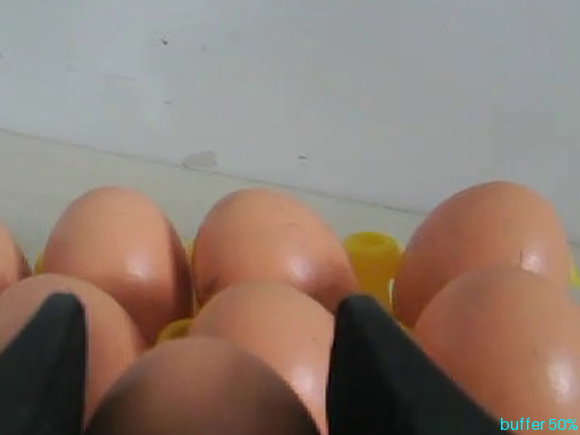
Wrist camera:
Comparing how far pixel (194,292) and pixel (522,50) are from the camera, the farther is pixel (522,50).
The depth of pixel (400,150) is 13.3 inches.
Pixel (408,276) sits 8.9 inches from the camera.
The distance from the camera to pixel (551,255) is 8.3 inches.
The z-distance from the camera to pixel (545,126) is 12.0 inches.
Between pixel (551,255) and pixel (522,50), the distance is 4.4 inches.
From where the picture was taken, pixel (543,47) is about 11.5 inches away.
